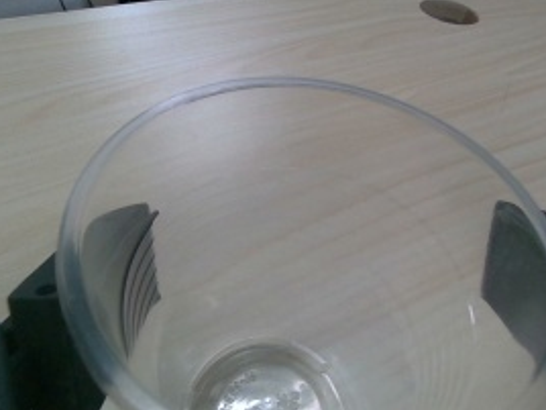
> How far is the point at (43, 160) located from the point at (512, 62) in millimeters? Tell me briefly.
approx 306 millimetres
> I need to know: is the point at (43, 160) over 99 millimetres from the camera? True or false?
true
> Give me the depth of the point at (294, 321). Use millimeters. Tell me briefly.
Maybe 155 millimetres.
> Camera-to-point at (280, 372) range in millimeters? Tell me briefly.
Close to 143 millimetres.
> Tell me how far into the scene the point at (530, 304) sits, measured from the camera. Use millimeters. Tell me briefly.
It's 79 millimetres away.
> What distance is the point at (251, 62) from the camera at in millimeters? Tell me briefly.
I'd say 274 millimetres.
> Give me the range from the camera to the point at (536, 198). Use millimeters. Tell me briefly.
Depth: 212 millimetres.
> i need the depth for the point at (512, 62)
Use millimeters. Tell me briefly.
I'd estimate 311 millimetres.
